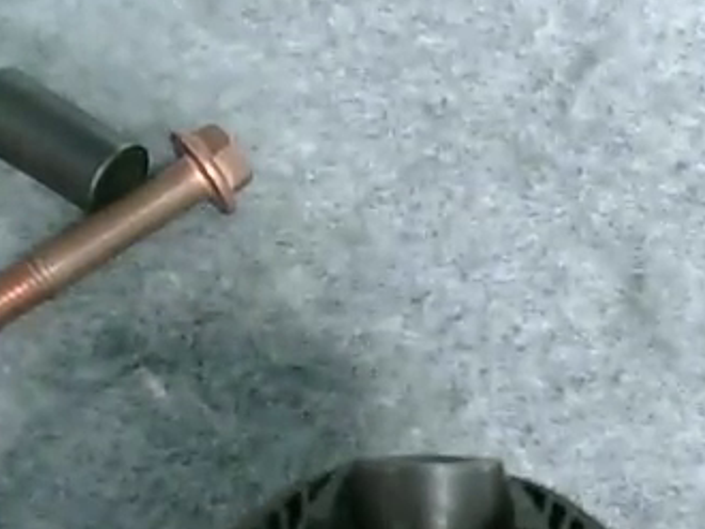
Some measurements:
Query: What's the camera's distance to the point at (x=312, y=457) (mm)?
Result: 188mm
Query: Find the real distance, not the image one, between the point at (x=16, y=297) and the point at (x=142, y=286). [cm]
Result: 2.3cm
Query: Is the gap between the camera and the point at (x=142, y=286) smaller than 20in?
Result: yes
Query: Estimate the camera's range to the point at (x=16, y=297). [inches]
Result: 7.7in
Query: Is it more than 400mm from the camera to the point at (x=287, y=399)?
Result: no
